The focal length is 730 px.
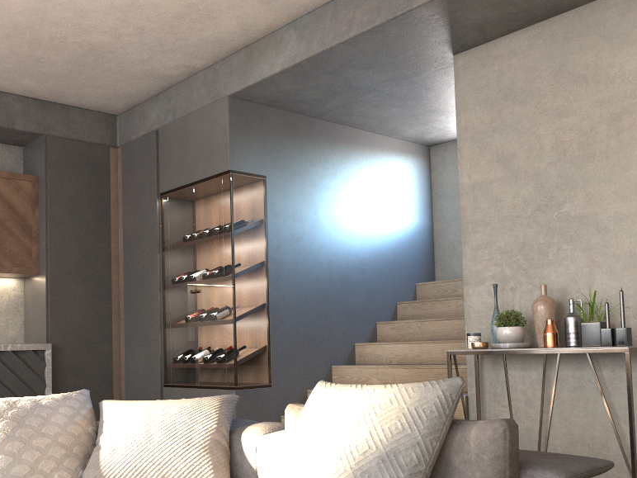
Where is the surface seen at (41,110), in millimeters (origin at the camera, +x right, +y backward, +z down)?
(-2385, -6324, -1104)

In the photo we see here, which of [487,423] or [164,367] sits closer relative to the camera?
[487,423]

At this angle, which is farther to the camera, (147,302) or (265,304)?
(147,302)

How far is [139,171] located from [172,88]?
2.61 feet

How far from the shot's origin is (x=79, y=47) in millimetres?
5322

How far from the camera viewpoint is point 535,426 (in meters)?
4.28

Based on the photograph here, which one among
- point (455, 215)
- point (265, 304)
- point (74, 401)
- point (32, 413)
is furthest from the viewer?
point (455, 215)

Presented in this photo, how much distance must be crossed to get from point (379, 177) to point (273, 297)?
5.53 feet

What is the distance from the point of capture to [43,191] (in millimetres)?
6261

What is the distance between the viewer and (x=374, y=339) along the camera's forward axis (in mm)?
6308

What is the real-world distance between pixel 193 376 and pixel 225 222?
1.25 m

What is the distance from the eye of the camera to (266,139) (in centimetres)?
575

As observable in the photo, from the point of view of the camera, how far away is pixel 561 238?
168 inches

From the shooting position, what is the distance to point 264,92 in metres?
5.50

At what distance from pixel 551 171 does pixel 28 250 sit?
14.1 feet

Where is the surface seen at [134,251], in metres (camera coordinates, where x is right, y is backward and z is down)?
(-1.62, -6.40, 0.11)

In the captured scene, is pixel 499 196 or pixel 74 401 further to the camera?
pixel 499 196

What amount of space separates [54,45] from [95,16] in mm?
602

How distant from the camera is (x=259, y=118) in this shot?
5.74 m

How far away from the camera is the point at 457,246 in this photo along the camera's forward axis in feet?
22.5

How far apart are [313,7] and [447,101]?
1516 mm

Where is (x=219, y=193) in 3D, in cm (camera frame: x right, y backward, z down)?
(-75, -556, -34)

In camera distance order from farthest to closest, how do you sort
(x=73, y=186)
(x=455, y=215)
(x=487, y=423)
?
(x=455, y=215), (x=73, y=186), (x=487, y=423)
